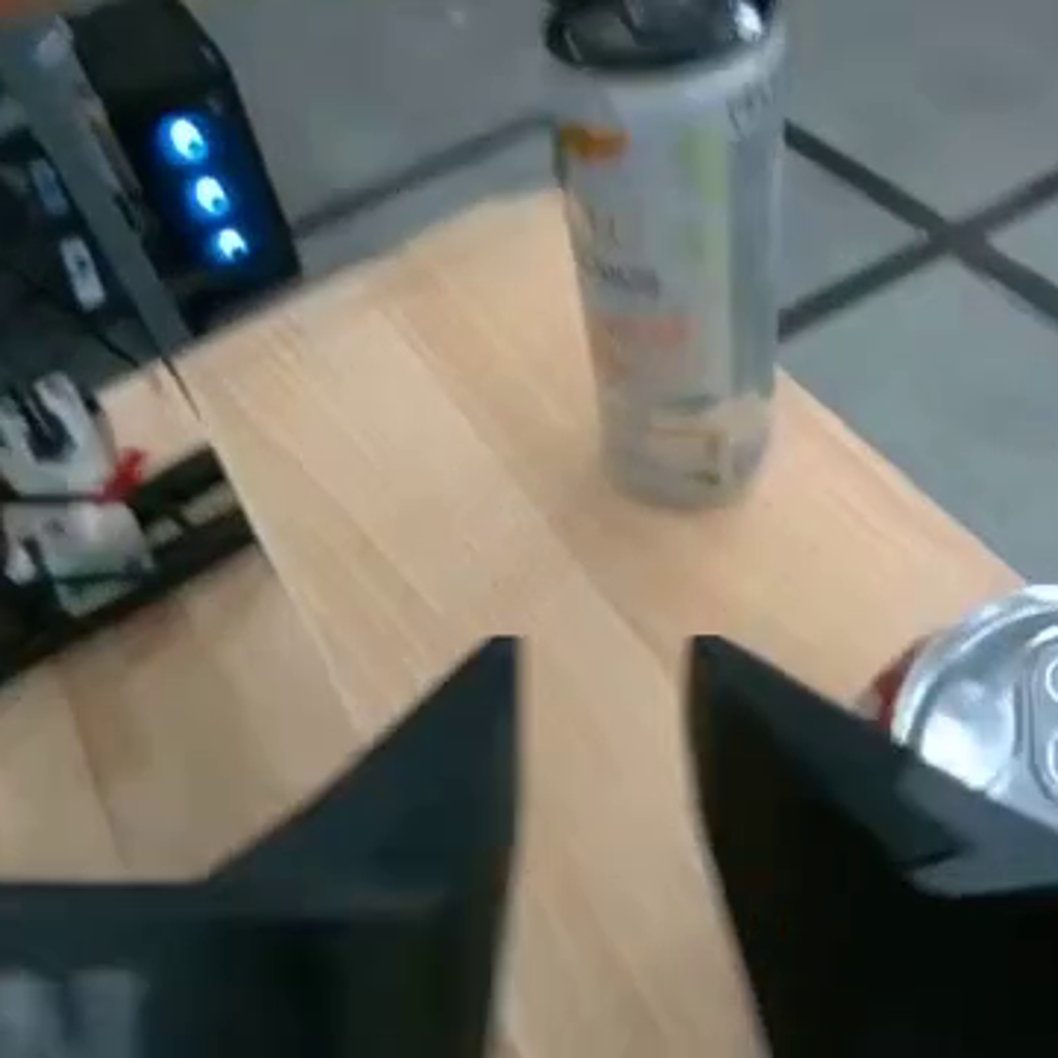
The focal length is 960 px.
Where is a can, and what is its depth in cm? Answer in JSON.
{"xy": [665, 63], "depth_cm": 20.9}
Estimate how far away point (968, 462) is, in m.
1.525
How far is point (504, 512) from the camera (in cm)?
33.4
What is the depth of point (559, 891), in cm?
25.3
